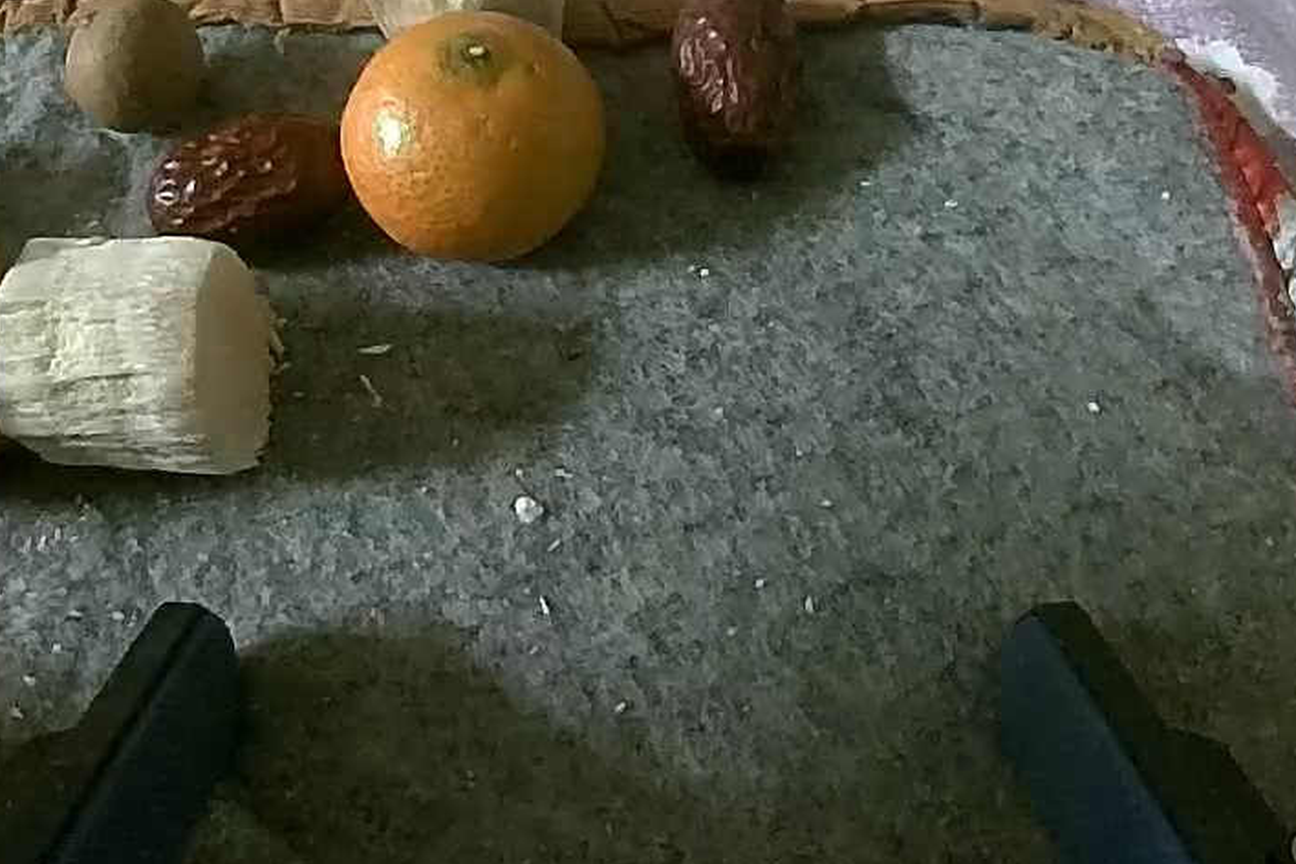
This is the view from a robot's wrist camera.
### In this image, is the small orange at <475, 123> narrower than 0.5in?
No.

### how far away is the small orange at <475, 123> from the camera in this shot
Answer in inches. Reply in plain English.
That's 5in.

